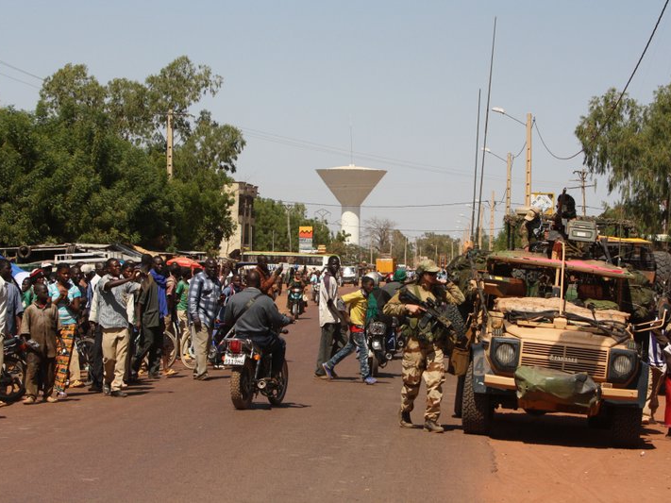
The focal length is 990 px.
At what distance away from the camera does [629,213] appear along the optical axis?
51.6 metres

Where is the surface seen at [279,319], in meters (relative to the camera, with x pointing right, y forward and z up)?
(-0.70, 12.50, -0.86)

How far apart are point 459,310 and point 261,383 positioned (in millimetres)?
2877

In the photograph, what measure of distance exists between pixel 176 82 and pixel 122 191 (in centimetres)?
2571

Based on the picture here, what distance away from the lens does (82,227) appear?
1451 inches

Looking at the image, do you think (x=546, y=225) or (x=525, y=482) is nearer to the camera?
(x=525, y=482)

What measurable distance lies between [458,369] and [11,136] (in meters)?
25.9

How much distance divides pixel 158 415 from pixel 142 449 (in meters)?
2.47

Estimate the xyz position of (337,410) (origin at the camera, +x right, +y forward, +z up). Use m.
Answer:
(0.02, 12.52, -2.00)

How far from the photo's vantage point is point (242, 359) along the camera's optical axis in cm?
1180

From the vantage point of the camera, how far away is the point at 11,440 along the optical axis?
392 inches

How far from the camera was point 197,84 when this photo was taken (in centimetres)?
6548

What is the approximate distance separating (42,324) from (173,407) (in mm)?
2036

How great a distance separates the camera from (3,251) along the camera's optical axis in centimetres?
2942

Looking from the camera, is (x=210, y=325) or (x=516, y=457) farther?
(x=210, y=325)

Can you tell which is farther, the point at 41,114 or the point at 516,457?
the point at 41,114

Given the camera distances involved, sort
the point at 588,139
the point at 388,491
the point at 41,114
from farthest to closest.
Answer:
the point at 588,139 → the point at 41,114 → the point at 388,491

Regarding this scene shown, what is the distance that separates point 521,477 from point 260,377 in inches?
181

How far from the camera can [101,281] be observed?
1350cm

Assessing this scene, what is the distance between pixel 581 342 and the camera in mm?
10252

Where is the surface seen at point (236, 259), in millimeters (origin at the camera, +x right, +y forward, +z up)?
(-2644, 26491, -202)

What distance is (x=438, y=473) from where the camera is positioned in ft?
28.1

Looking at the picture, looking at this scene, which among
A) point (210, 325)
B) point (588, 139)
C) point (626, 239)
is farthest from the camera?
point (588, 139)
